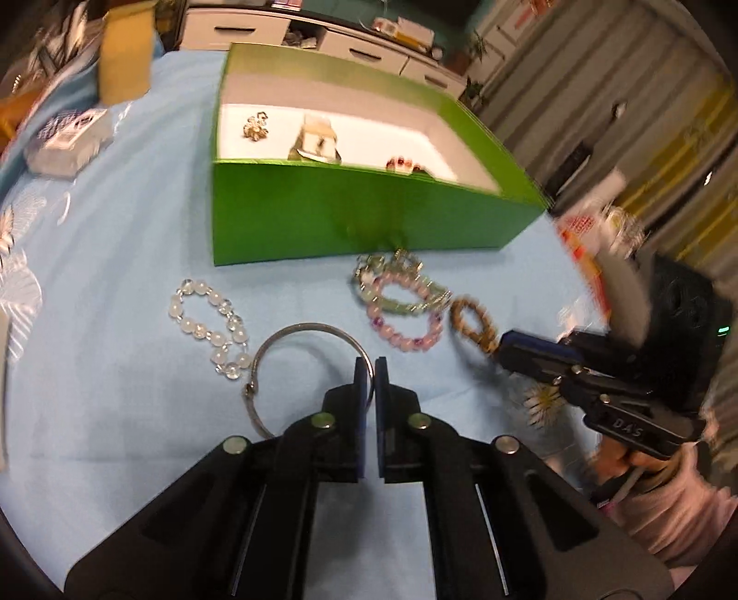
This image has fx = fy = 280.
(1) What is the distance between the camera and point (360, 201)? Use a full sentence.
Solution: The z-distance from the camera to point (360, 201) is 14.0 centimeters.
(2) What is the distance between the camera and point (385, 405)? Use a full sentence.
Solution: The z-distance from the camera to point (385, 405) is 9.0 centimeters.
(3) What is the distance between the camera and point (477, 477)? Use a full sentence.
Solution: The z-distance from the camera to point (477, 477) is 6.3 centimeters.
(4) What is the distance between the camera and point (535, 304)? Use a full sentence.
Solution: The z-distance from the camera to point (535, 304) is 26.6 centimeters.
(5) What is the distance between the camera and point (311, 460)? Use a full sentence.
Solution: The z-distance from the camera to point (311, 460) is 6.3 centimeters.
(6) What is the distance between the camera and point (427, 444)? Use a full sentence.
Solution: The z-distance from the camera to point (427, 444) is 6.9 centimeters.
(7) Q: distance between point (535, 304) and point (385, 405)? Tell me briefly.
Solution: Straight-line distance, point (535, 304) to point (385, 405): 24.8 centimeters.
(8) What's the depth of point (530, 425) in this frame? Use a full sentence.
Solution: Point (530, 425) has a depth from the camera of 18.3 centimeters.
